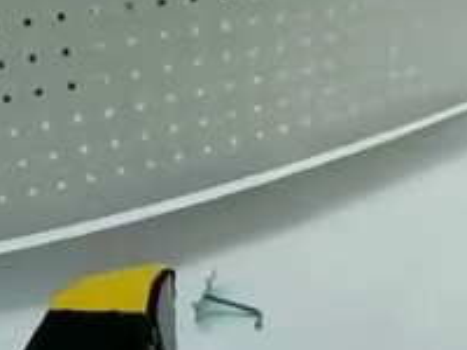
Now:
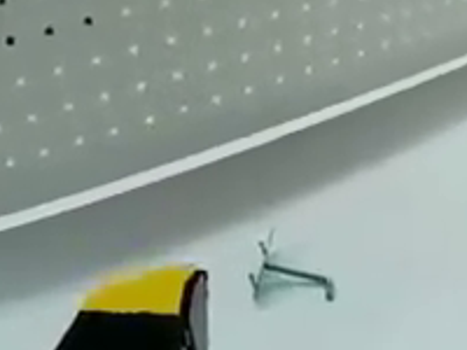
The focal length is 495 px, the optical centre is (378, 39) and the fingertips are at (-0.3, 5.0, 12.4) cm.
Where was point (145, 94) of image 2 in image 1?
[119, 149]
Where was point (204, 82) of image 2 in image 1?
[168, 142]
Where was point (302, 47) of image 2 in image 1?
[254, 115]
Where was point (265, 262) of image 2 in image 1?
[207, 293]
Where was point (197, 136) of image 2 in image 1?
[162, 187]
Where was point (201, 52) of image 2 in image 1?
[166, 116]
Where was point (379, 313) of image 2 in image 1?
[327, 345]
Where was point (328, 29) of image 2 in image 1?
[277, 100]
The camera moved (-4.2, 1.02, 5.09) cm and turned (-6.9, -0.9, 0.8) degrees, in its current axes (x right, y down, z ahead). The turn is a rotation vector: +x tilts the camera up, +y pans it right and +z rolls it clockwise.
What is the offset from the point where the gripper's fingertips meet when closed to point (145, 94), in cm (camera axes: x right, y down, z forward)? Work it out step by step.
In image 1: (119, 149)
Lens distortion: too large to triangulate
Estimated depth: about 29.8 cm
Right of the camera: about -15.3 cm
Down from the camera: about 3.6 cm
From the fingertips = (right, down, depth) - fingertips = (-15.3, 3.6, 29.8) - (-0.3, 5.0, 12.4) = (-15.0, -1.4, 17.4) cm
Between the fingers? no
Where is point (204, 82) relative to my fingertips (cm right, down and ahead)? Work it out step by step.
In image 1: (168, 142)
Lens distortion: too large to triangulate
Estimated depth: about 32.5 cm
Right of the camera: about -12.0 cm
Down from the camera: about 3.0 cm
From the fingertips = (right, down, depth) - fingertips = (-12.0, 3.0, 32.5) - (-0.3, 5.0, 12.4) = (-11.7, -2.0, 20.1) cm
Between the fingers? no
